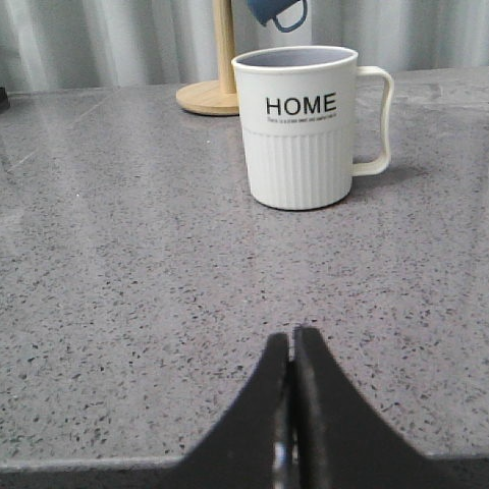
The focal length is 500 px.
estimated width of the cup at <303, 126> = 0.105 m.
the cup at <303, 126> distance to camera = 0.318 m.
